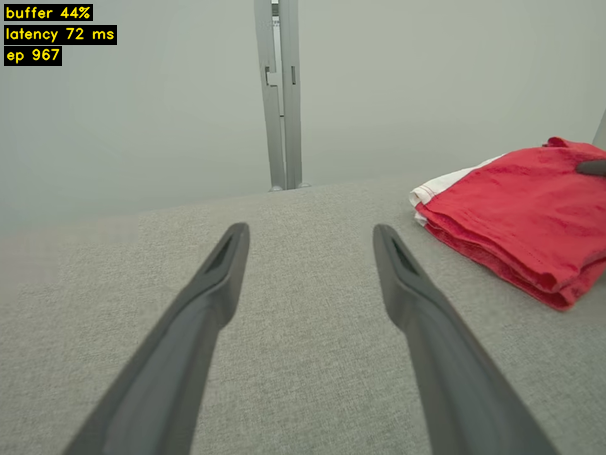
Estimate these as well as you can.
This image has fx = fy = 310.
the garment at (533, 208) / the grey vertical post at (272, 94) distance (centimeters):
53
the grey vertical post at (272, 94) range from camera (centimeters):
64
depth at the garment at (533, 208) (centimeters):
26
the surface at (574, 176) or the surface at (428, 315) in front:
surface at (428, 315)
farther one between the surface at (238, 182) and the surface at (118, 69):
surface at (238, 182)
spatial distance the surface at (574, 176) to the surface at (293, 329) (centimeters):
30
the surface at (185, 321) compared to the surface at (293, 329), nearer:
surface at (185, 321)
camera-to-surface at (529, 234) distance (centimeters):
25
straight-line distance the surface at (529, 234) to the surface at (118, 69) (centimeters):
67
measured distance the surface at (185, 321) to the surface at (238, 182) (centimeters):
68
